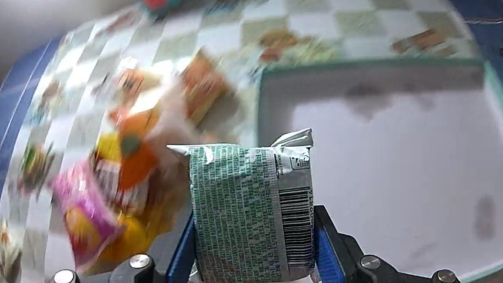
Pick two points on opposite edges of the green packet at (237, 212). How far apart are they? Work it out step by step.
Actual size ≈ 5.0 cm
Opposite edges: (193, 218), (313, 203)
Size in pixels = √((313 - 193)² + (218 - 203)²) = 121 px
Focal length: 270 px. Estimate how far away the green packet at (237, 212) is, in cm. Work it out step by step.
Distance = focal length × actual size / size in pixels = 270 × 5.0 / 121 = 11.2 cm
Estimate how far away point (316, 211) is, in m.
0.112
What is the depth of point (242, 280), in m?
0.103
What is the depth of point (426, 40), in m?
0.296
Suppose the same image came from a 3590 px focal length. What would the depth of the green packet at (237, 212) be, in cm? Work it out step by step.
Distance = focal length × actual size / size in pixels = 3590 × 5.0 / 121 = 148.3 cm
